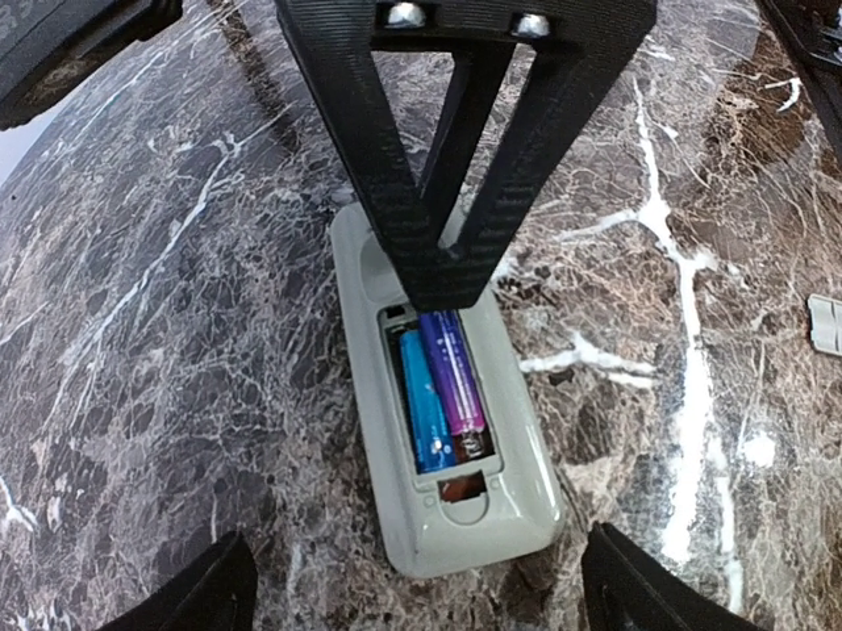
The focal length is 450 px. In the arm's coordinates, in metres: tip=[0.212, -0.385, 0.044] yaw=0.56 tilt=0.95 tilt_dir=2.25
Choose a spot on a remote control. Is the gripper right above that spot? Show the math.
Remote control: pixel (454, 526)
Going straight down, the gripper lands at: (428, 555)
Error right in the picture ≈ 0.007 m
Error up in the picture ≈ 0.007 m
Picture right, in the arm's axes = (cos(yaw), sin(yaw)) = (cos(0.56), sin(0.56)) = (0.847, 0.531)
Picture up, in the arm's axes = (-sin(yaw), cos(yaw)) = (-0.531, 0.847)
Move = error right * picture right + error up * picture up = 0.007 * (0.847, 0.531) + 0.007 * (-0.531, 0.847) = (0.002, 0.010) m
Target = tip + move = (0.212, -0.385) + (0.002, 0.010) = (0.214, -0.375) m
Distance to move = sqrt(0.002^2 + 0.010^2) = 0.010 m
Lined up (within 0.02 m)? 0.010 < 0.02, so yes
